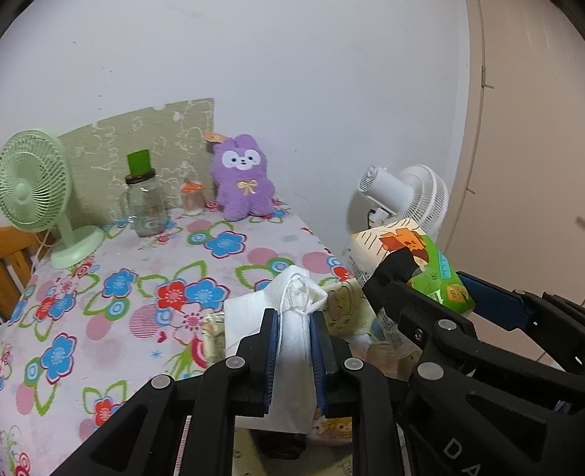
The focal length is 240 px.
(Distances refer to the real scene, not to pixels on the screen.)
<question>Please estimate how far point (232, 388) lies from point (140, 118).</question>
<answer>My estimate is 0.635 m.</answer>
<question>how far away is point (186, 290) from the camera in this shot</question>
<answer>0.346 m from the camera.</answer>
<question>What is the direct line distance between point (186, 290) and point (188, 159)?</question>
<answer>~0.380 m</answer>
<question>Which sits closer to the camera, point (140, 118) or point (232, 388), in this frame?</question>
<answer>I'd say point (232, 388).</answer>
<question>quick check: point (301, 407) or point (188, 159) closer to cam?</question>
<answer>That's point (301, 407).</answer>
